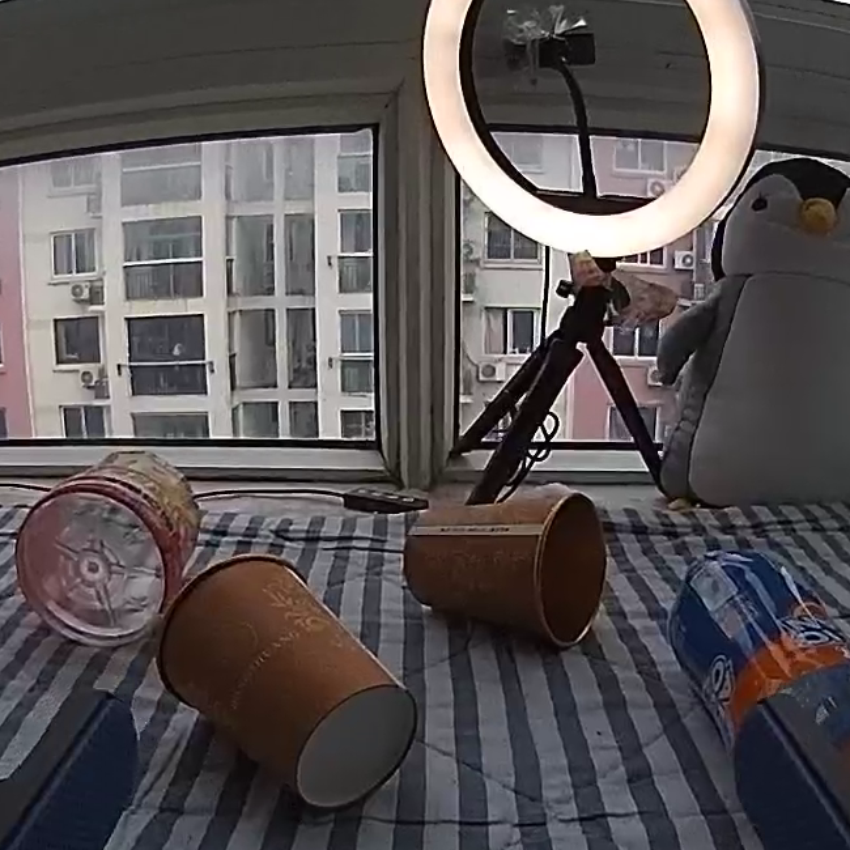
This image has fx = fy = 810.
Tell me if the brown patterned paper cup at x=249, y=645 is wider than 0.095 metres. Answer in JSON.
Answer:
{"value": false}
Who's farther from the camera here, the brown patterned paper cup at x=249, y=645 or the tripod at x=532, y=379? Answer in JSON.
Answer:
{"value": "tripod"}
